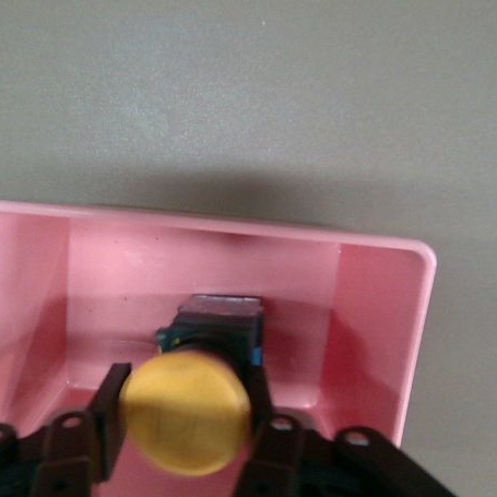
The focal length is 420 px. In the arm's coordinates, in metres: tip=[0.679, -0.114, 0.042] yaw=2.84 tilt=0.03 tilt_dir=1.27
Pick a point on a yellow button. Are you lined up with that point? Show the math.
Yellow button: pixel (188, 411)
Spot straight below the gripper: (190, 390)
Gap right in the image ≈ 0.002 m
Gap up in the image ≈ 0.017 m (as if seen from straight overhead; perspective puts the point's pixel below the landing spot)
Image right, in the arm's axes = (cos(yaw), sin(yaw)) = (cos(2.84), sin(2.84)) = (-0.955, 0.297)
Image up, in the arm's axes = (-sin(yaw), cos(yaw)) = (-0.297, -0.955)
Move = gap right · image right + gap up · image up = 0.002 · (-0.955, 0.297) + 0.017 · (-0.297, -0.955) = (-0.007, -0.016) m
Target = tip + move = (0.679, -0.114) + (-0.007, -0.016) = (0.672, -0.130) m
Distance to move = √((-0.007)² + (-0.016)²) = 0.017 m
Lined up (within 0.02 m)? 0.017 < 0.02, so yes
